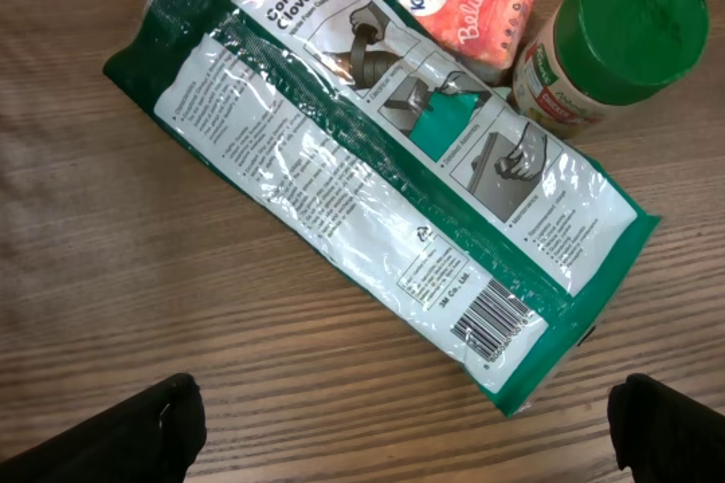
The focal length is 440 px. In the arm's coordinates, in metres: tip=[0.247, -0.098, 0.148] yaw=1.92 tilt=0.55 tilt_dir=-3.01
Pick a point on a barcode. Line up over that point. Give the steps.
Barcode: pixel (490, 322)
Going straight down, the gripper lands at: (374, 320)
Error right in the image ≈ 0.060 m
Error up in the image ≈ 0.003 m
Image right, in the arm's axes = (cos(yaw), sin(yaw)) = (cos(1.92), sin(1.92)) = (-0.342, 0.940)
Image up, in the arm's axes = (-sin(yaw), cos(yaw)) = (-0.940, -0.342)
Move = error right × image right + error up × image up = 0.060 × (-0.342, 0.940) + 0.003 × (-0.940, -0.342) = (-0.023, 0.055) m
New position = tip + move = (0.247, -0.098) + (-0.023, 0.055) = (0.224, -0.043) m
Distance to move = √((-0.023)² + 0.055²) = 0.060 m
Already lined up (within 0.02 m)? 0.060 ≥ 0.02, so no
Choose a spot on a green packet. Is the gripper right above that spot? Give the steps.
Green packet: pixel (479, 226)
Going straight down, the gripper lands at: (374, 320)
Error right in the image ≈ 0.051 m
Error up in the image ≈ 0.053 m
Image right, in the arm's axes = (cos(yaw), sin(yaw)) = (cos(1.92), sin(1.92)) = (-0.342, 0.940)
Image up, in the arm's axes = (-sin(yaw), cos(yaw)) = (-0.940, -0.342)
Move = error right × image right + error up × image up = 0.051 × (-0.342, 0.940) + 0.053 × (-0.940, -0.342) = (-0.067, 0.030) m
New position = tip + move = (0.247, -0.098) + (-0.067, 0.030) = (0.180, -0.068) m
Distance to move = √((-0.067)² + 0.030²) = 0.073 m
Lined up (within 0.02 m)? 0.073 ≥ 0.02, so no
